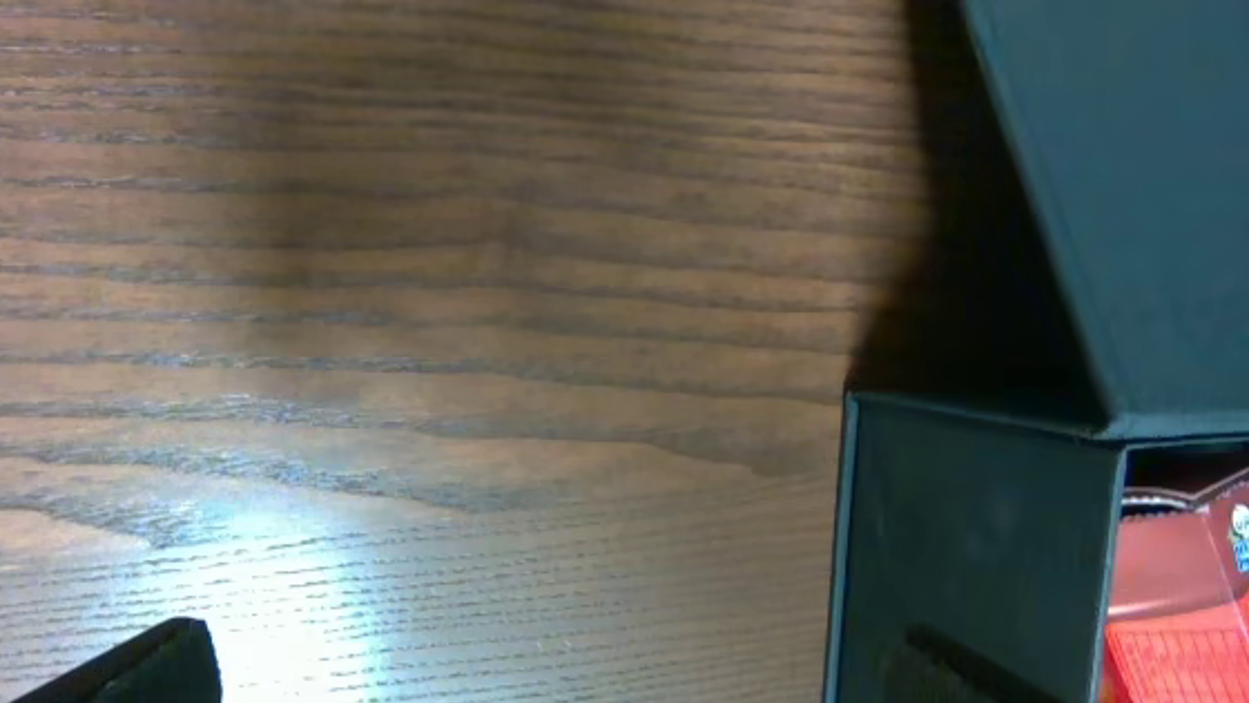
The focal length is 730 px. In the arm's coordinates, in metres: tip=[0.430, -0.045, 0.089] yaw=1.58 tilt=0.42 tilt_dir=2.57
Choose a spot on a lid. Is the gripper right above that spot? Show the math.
Lid: at (1120, 76)
Spot straight below the gripper: (452, 489)
Gap right in the picture ≈ 0.147 m
Gap up in the picture ≈ 0.101 m
Picture right, in the arm's axes = (cos(yaw), sin(yaw)) = (cos(1.58), sin(1.58)) = (-0.009, 1.000)
Picture up, in the arm's axes = (-sin(yaw), cos(yaw)) = (-1.000, -0.009)
Move = gap right × picture right + gap up × picture up = 0.147 × (-0.009, 1.000) + 0.101 × (-1.000, -0.009) = (-0.102, 0.146) m
Target = tip + move = (0.430, -0.045) + (-0.102, 0.146) = (0.328, 0.101) m
Length of the move = √((-0.102)² + 0.146²) = 0.178 m
Lined up (within 0.02 m)? 0.178 ≥ 0.02, so no
